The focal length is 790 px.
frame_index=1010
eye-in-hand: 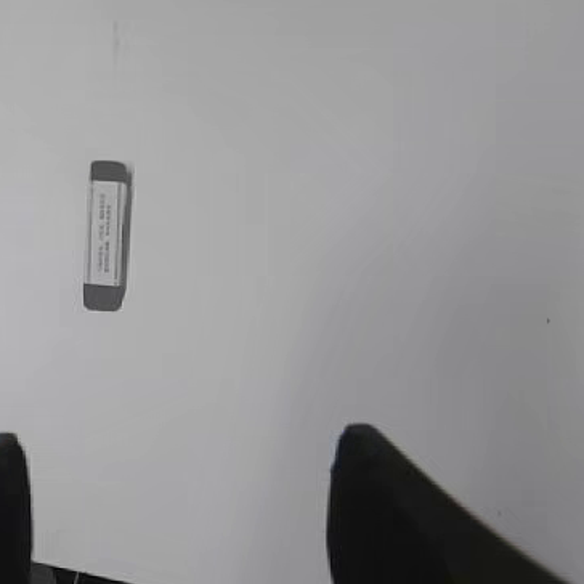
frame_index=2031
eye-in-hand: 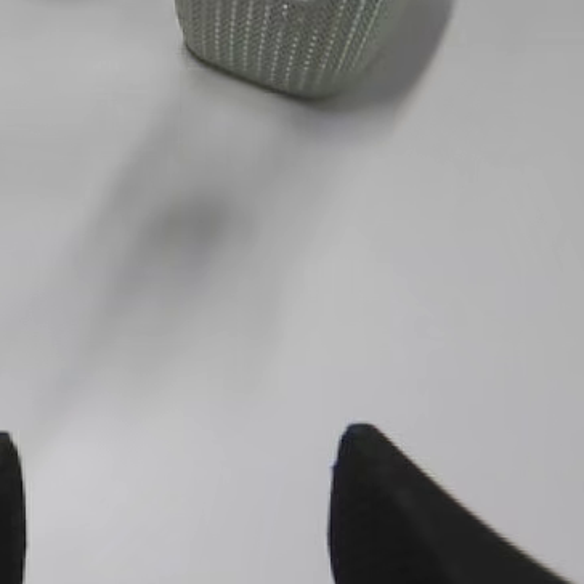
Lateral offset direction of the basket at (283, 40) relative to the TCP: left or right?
right
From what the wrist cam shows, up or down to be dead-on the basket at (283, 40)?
up
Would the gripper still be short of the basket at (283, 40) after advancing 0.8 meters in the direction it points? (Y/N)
N.
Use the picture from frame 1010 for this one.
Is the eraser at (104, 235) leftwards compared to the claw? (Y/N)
Y.
